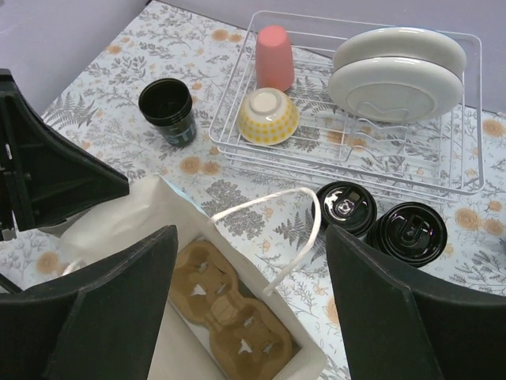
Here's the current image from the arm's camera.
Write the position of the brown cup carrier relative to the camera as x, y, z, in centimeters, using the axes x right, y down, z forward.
[-0.2, 22.6, 45.0]
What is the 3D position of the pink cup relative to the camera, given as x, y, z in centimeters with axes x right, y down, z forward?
[3.8, -24.2, 54.5]
